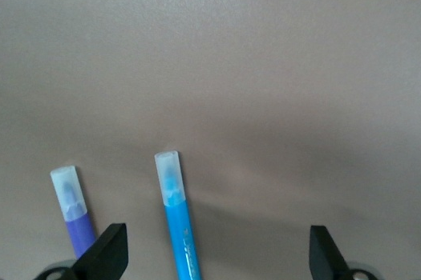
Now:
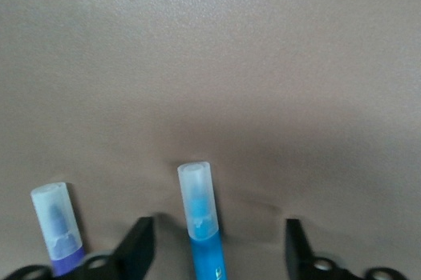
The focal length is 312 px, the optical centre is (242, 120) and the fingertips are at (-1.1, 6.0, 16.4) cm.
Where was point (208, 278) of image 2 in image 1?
[178, 235]
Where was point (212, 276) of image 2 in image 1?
[180, 233]
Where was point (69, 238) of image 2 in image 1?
[77, 205]
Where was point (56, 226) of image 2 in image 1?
[68, 197]
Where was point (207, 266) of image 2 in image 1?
[177, 226]
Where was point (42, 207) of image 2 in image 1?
[58, 184]
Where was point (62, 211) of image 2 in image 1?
[73, 187]
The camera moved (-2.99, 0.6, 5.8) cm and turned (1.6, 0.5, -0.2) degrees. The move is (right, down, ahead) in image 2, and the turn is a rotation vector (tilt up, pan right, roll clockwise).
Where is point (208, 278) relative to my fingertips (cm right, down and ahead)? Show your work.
In image 1: (178, 235)
Lens distortion: small
With the camera's turn undone = (178, 235) rotated by (-1.6, -0.5, 0.2) degrees = (174, 245)
Disparity in x = 174 − 208 = -34 px
Pixels from centre = 174 − 242 = -68 px
Depth = (focal length × move right − pixels from centre × move ahead) / disparity = (312 × (-2.99) − (-68) × 5.8) / (-34) = (-932.88 − (-394.4)) / (-34) = -538.48 / (-34) = 15.8 cm
Right of the camera = (x − centre x) × depth / focal length = (208 − 242) × 15.8 / 312 = -1.7 cm
Down from the camera = (y − centre y) × depth / focal length = (278 − 120) × 15.8 / 312 = 8.0 cm
From the fingertips = (right, down, depth) − fingertips = (-1.7, 8.0, 15.8) − (-1.1, 6.0, 16.4) = (-0.6, 2.0, -0.6) cm
If I closed now, would that point be between the fingertips? no
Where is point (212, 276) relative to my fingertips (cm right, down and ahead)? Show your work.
In image 1: (180, 233)
Lens distortion: small
With the camera's turn undone = (180, 233) rotated by (-1.6, -0.5, 0.2) degrees = (176, 243)
Disparity in x = 176 − 212 = -36 px
Pixels from centre = 176 − 242 = -66 px
Depth = (focal length × move right − pixels from centre × move ahead) / disparity = (312 × (-2.99) − (-66) × 5.8) / (-36) = (-932.88 − (-382.8)) / (-36) = -550.08 / (-36) = 15.3 cm
Right of the camera = (x − centre x) × depth / focal length = (212 − 242) × 15.3 / 312 = -1.5 cm
Down from the camera = (y − centre y) × depth / focal length = (276 − 120) × 15.3 / 312 = 7.7 cm
From the fingertips = (right, down, depth) − fingertips = (-1.5, 7.7, 15.3) − (-1.1, 6.0, 16.4) = (-0.4, 1.7, -1.1) cm
If I closed now, would that point be between the fingertips? maybe
